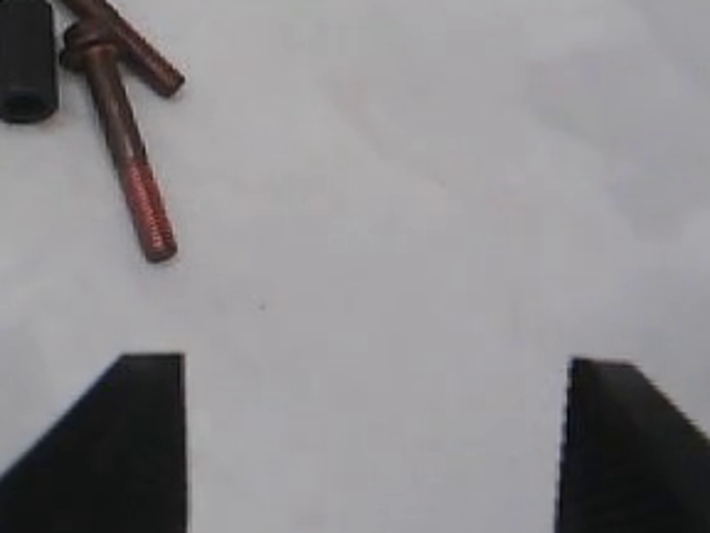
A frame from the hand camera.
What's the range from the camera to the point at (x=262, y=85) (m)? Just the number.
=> 0.388
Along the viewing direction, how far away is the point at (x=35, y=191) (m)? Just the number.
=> 0.331
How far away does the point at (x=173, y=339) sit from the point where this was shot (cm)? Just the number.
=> 33.1
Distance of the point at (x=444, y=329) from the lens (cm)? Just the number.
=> 37.7
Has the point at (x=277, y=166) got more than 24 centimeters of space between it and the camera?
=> Yes.
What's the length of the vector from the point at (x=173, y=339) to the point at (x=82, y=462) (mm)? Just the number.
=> 237
